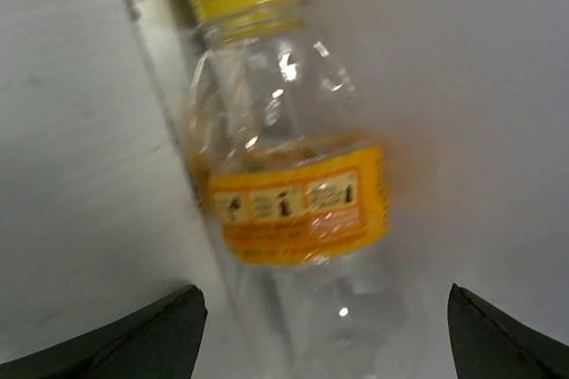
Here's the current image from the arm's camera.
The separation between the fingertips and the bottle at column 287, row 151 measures 1.9in.
